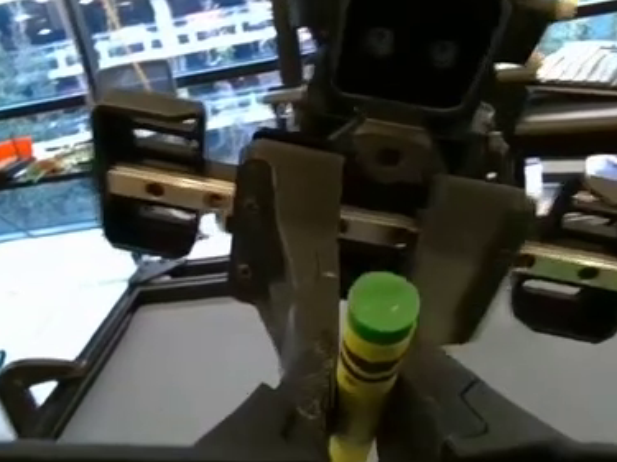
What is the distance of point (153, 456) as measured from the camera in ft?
0.111

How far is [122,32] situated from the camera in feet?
10.194

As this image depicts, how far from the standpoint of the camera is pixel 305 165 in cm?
15.0

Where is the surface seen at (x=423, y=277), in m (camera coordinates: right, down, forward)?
(0.030, 0.012, 0.144)

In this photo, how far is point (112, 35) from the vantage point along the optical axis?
3104 millimetres

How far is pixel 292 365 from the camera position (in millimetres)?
79

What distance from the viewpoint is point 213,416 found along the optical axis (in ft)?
1.322

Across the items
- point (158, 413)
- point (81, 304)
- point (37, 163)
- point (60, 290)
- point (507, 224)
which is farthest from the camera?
point (60, 290)

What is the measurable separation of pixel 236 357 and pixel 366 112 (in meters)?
0.346

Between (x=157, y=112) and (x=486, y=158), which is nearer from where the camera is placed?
(x=157, y=112)

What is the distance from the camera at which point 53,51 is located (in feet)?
10.184

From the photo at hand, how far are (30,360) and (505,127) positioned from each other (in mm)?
729

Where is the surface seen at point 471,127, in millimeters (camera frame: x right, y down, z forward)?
(52, -33, 176)

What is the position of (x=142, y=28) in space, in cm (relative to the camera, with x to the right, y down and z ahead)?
(-98.3, -118.9, 311.1)

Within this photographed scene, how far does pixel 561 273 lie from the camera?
0.172 m

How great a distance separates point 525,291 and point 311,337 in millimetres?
127

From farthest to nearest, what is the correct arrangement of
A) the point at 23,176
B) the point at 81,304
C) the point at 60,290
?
the point at 60,290
the point at 81,304
the point at 23,176

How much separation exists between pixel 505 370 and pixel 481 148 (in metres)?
0.281

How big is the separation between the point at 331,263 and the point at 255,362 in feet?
1.133

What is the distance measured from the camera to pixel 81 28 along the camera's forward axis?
3.058m

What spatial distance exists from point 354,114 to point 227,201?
0.050 m

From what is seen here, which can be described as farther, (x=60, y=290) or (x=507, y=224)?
(x=60, y=290)

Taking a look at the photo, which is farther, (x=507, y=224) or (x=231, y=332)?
(x=231, y=332)
